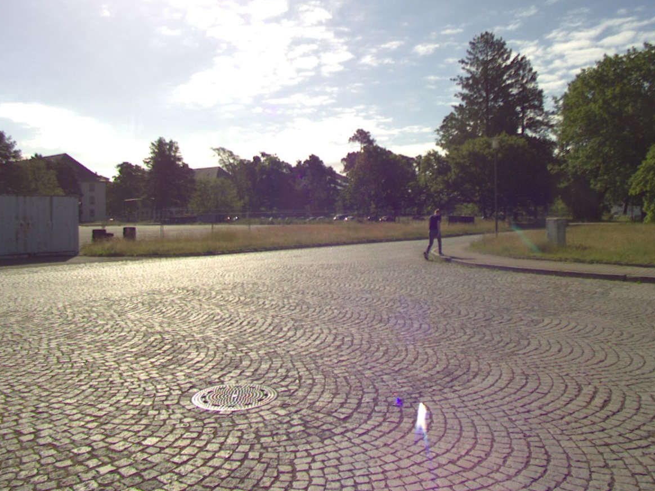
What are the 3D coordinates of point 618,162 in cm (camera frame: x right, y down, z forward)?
(2784, -777, 5432)

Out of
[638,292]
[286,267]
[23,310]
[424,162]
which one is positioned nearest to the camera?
[23,310]

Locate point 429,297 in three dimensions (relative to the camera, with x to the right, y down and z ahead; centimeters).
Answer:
(183, 90, 1024)

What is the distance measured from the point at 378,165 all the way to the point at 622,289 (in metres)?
69.3

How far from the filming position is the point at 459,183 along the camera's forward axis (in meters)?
68.4

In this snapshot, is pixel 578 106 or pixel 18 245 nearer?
pixel 18 245

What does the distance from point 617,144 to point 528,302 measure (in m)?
51.2

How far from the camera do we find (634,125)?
5278cm

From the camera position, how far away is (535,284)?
12164 millimetres

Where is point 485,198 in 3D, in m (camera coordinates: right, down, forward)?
(18.94, -5.47, 67.75)

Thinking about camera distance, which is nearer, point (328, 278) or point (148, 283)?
point (148, 283)

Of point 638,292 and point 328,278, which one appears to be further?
point 328,278

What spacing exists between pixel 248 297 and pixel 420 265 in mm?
9536

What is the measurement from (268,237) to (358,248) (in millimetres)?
9257

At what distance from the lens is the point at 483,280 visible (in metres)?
13.0

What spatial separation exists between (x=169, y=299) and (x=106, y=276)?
5553 mm

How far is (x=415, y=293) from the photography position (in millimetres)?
11027

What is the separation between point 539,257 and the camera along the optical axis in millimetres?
17302

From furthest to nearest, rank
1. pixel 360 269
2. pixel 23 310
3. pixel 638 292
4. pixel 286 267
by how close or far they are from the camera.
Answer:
1. pixel 286 267
2. pixel 360 269
3. pixel 638 292
4. pixel 23 310

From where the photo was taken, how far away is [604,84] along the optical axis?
187 feet

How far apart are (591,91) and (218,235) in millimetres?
44405

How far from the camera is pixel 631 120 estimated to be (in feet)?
178

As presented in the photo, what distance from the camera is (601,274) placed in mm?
13522
